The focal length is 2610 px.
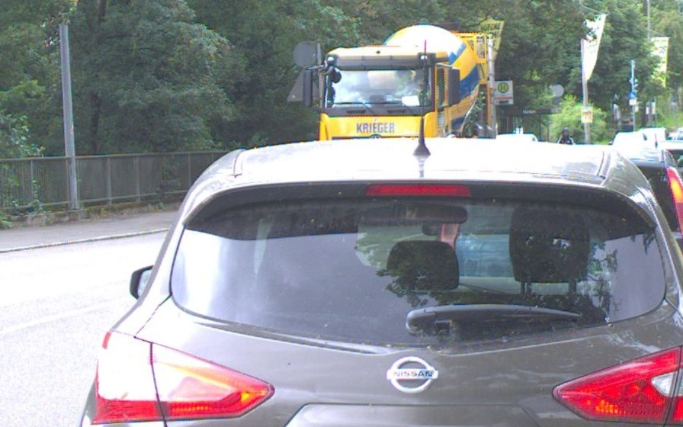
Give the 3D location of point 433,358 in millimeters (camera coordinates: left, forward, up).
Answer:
(-214, 6109, -338)

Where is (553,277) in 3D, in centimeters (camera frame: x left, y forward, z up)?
(-50, 618, -15)

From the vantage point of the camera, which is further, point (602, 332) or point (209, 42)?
point (209, 42)

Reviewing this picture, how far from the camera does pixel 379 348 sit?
240 inches

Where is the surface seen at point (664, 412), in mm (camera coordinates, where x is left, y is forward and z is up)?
(-757, 6127, -462)

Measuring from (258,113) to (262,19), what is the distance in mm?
4940

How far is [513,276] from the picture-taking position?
20.1ft

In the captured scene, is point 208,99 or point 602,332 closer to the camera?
point 602,332

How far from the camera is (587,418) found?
19.9 feet

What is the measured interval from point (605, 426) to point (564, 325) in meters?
0.35

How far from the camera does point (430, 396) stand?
6.04 meters

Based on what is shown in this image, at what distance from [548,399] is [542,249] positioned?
44cm

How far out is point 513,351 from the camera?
6.13m

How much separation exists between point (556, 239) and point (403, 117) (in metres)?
42.5

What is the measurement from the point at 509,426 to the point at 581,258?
1.77 feet

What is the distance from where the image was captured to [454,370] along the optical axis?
6091 millimetres

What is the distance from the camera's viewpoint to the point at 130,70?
55026 mm

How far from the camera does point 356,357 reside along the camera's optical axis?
6.10 meters

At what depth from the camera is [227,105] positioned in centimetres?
6285

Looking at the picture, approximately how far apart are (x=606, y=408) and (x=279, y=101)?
205 feet
